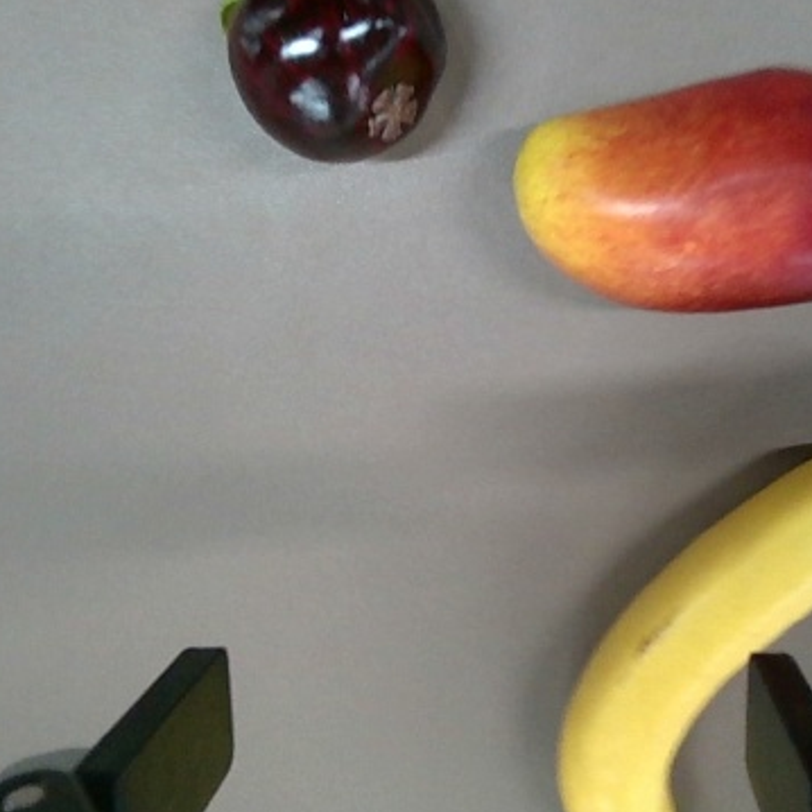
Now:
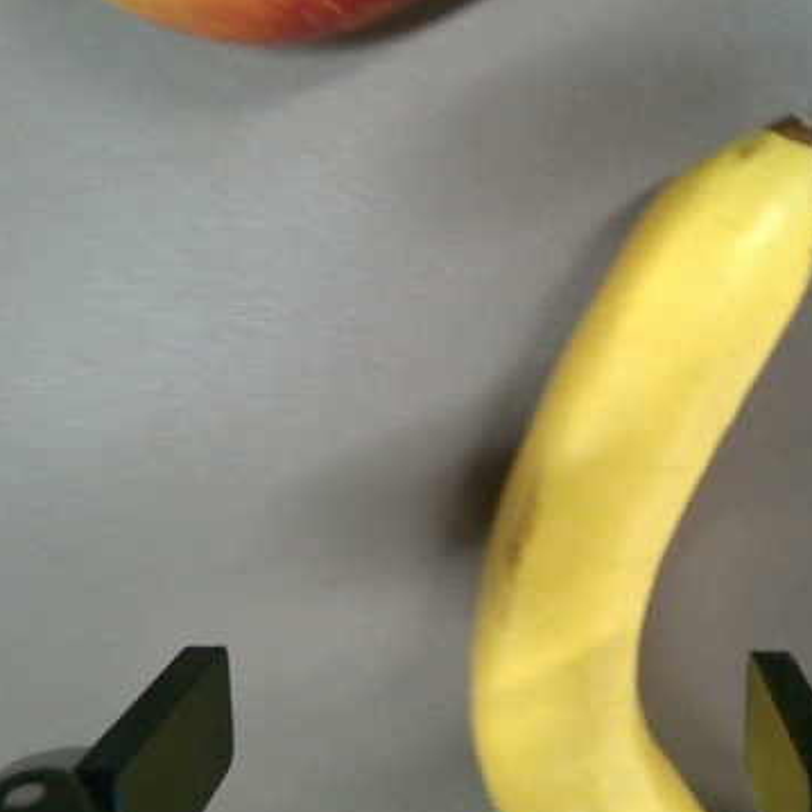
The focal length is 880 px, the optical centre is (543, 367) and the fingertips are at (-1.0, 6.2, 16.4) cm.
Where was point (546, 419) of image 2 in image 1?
[687, 572]
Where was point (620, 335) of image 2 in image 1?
[756, 549]
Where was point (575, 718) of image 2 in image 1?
[634, 749]
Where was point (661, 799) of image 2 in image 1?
[659, 811]
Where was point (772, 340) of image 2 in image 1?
out of view
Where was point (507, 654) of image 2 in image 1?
[614, 701]
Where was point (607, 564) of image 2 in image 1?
[692, 672]
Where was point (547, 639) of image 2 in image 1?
[640, 701]
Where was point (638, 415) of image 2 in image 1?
[748, 597]
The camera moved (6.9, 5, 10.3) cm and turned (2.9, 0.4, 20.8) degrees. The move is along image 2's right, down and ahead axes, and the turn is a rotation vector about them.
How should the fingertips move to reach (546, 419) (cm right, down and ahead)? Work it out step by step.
In image 1: (687, 572)
Lens distortion: small
Without the rotation = (687, 572) rotated by (-2.9, -0.4, -20.8) degrees = (755, 554)
Parallax in x = 755 - 546 = 209 px
Pixels from centre = 755 - 543 = 212 px
Depth = (focal length * move right - pixels from centre * move ahead) / parallax = (880 * 6.9 - 212 * 10.3) / 209 = (6072 - 2183.6) / 209 = 3888.4 / 209 = 18.6 cm
Right of the camera = (x - centre x) * depth / focal length = (546 - 543) * 18.6 / 880 = 0.1 cm
Down from the camera = (y - centre y) * depth / focal length = (419 - 367) * 18.6 / 880 = 1.1 cm
Offset = (right, down, depth) - fingertips = (0.1, 1.1, 18.6) - (-1.0, 6.2, 16.4) = (1.1, -5.1, 2.2) cm
Between the fingers? no
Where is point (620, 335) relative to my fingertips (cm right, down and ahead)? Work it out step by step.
In image 1: (756, 549)
Lens distortion: small
Without the rotation = (756, 549) rotated by (-2.9, -0.4, -20.8) degrees = (811, 507)
Parallax in x = 811 - 620 = 191 px
Pixels from centre = 811 - 543 = 268 px
Depth = (focal length * move right - pixels from centre * move ahead) / parallax = (880 * 6.9 - 268 * 10.3) / 191 = (6072 - 2760.4) / 191 = 3311.6 / 191 = 17.3 cm
Right of the camera = (x - centre x) * depth / focal length = (620 - 543) * 17.3 / 880 = 1.5 cm
Down from the camera = (y - centre y) * depth / focal length = (335 - 367) * 17.3 / 880 = -0.6 cm
Offset = (right, down, depth) - fingertips = (1.5, -0.6, 17.3) - (-1.0, 6.2, 16.4) = (2.5, -6.8, 0.9) cm
Between the fingers? no
